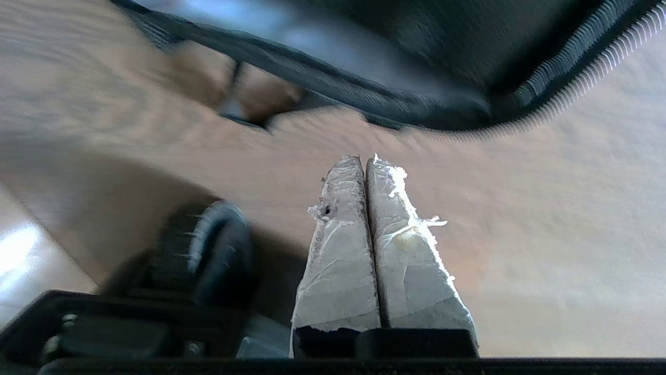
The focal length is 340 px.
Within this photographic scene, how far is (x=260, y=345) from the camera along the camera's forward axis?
0.976 ft

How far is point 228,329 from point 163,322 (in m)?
0.066

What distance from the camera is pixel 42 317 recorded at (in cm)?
32.7

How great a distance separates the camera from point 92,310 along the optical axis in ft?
1.087

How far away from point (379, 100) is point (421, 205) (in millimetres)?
272

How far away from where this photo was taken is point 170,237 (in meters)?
0.385

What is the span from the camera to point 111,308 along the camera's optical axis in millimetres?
327

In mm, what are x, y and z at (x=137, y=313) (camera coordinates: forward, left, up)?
(322, 190, -120)

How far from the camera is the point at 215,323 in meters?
0.311

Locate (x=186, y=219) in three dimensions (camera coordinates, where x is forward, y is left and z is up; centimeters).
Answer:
(40.6, 17.8, -3.6)

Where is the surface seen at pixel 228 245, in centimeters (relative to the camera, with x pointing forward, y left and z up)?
(42.2, 13.2, -7.0)

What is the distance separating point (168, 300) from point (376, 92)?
0.305 m

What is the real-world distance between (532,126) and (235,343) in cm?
34.5

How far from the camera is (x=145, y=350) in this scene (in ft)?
0.942

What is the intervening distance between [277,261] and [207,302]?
171 mm

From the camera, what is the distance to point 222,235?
42.1 centimetres

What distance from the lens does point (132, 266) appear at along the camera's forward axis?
0.395 m

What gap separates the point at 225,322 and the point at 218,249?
0.367ft
